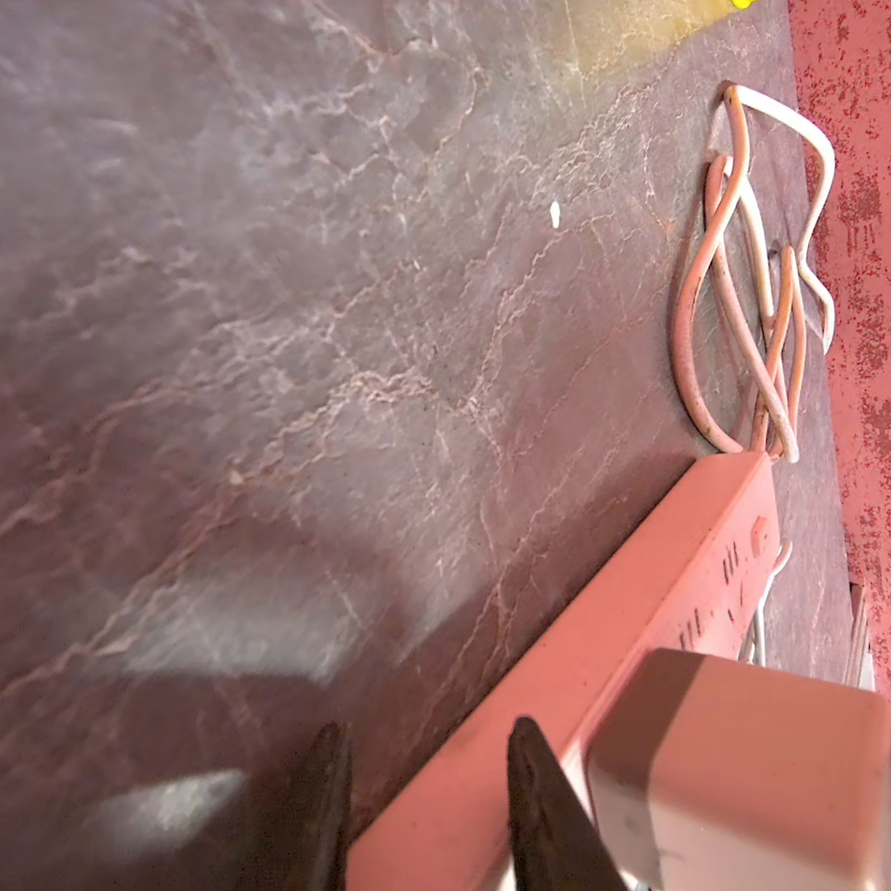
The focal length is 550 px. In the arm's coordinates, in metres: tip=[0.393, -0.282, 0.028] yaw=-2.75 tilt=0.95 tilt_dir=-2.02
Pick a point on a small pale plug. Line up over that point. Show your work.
Small pale plug: at (748, 771)
Spot straight below the gripper: (375, 724)
Gap right in the image: about 0.040 m
Gap up in the image: about -0.005 m
Image right, in the arm's axes = (cos(yaw), sin(yaw)) = (cos(-2.75), sin(-2.75)) = (-0.924, -0.382)
Image up, in the arm's axes = (-sin(yaw), cos(yaw)) = (0.382, -0.924)
Move = gap right * image right + gap up * image up = 0.040 * (-0.924, -0.382) + (-0.005) * (0.382, -0.924) = (-0.039, -0.011) m
Target = tip + move = (0.393, -0.282) + (-0.039, -0.011) = (0.354, -0.293) m
Length of the move = sqrt((-0.039)^2 + (-0.011)^2) = 0.041 m
Lined up already (within 0.02 m)? 0.041 >= 0.02, so no
